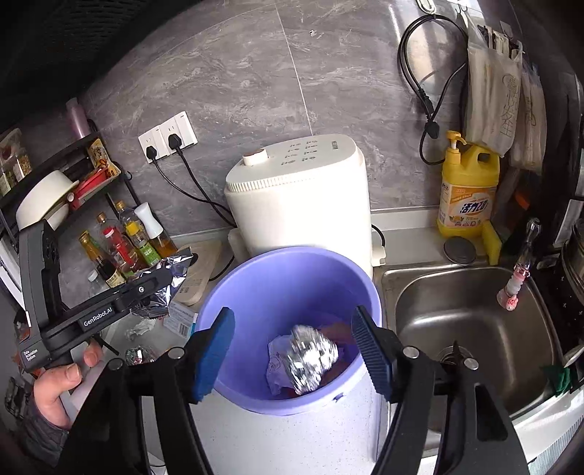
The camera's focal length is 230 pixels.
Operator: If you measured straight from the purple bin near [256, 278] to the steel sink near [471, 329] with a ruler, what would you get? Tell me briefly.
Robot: About 20.2 inches apart.
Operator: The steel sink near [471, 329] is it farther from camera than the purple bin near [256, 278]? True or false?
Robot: True
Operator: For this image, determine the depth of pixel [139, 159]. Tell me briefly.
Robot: Maybe 18.9 inches.
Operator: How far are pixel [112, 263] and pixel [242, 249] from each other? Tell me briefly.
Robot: Looks like 18.0 inches.
